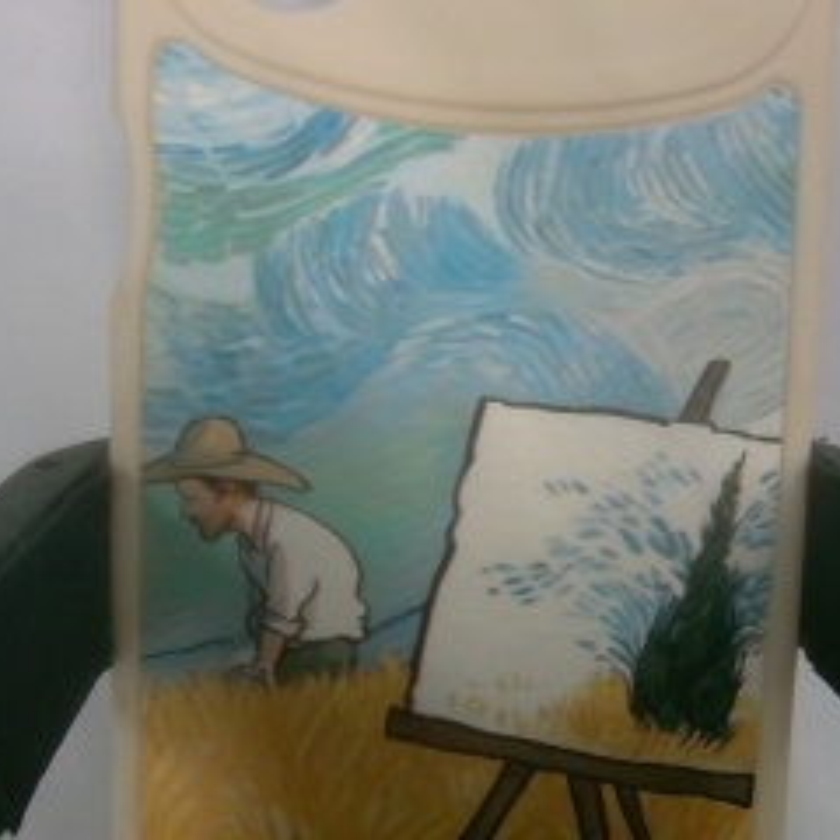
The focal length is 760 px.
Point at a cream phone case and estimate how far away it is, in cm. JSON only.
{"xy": [463, 316], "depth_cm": 7.5}
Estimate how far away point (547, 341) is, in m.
0.075
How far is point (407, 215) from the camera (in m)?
0.075
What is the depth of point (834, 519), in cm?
7.8
